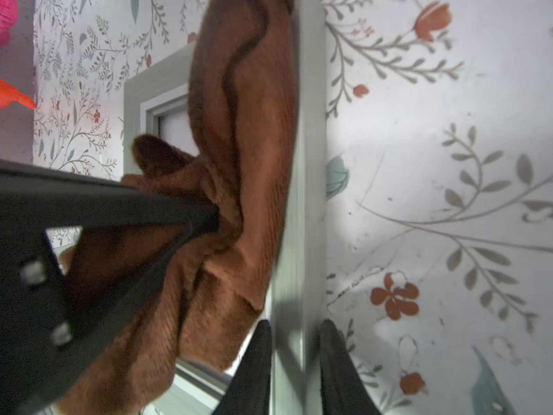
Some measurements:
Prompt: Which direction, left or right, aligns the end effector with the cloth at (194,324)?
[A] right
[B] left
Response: B

